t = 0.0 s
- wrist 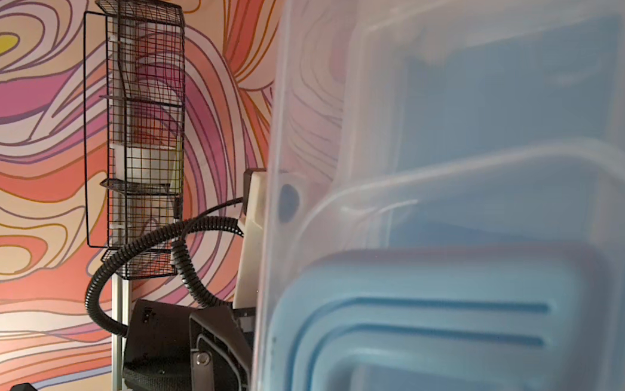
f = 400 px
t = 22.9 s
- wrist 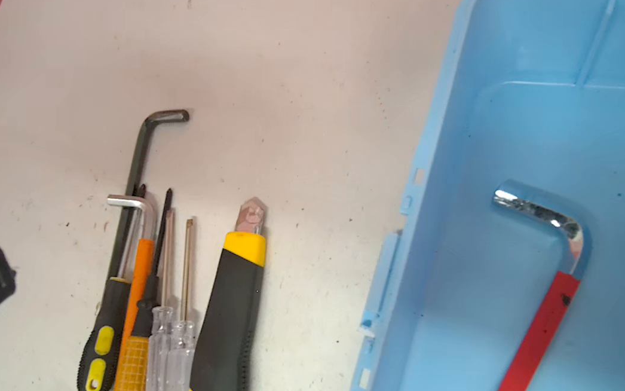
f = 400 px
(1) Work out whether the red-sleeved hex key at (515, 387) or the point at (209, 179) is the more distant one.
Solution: The point at (209, 179), by depth.
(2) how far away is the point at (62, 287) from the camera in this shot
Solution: Close to 32.6 centimeters.
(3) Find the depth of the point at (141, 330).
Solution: 26.7 centimeters from the camera.
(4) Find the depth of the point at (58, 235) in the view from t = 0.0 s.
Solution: 69.3 centimeters, roughly.
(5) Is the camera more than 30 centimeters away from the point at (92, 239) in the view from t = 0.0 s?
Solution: yes
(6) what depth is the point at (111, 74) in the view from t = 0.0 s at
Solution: Roughly 66.1 centimeters from the viewpoint.
